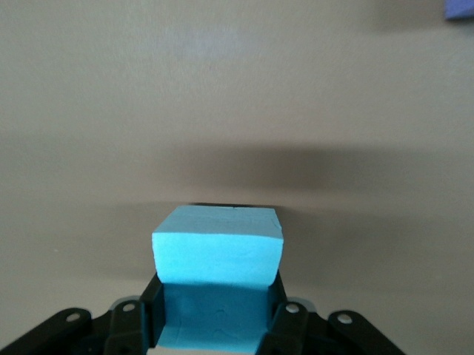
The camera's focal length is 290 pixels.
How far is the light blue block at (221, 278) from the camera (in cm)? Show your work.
True size ≈ 5.5 cm
Opposite edges: (158, 276), (273, 280)
Size in the image = √((273 - 158)² + (280 - 276)²) = 115 px
Distance from the camera = focal length × true size / size in the image = 290 × 5.5 / 115 = 13.9 cm
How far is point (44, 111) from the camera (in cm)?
20.5
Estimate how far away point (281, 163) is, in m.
0.21
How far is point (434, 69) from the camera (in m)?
0.18
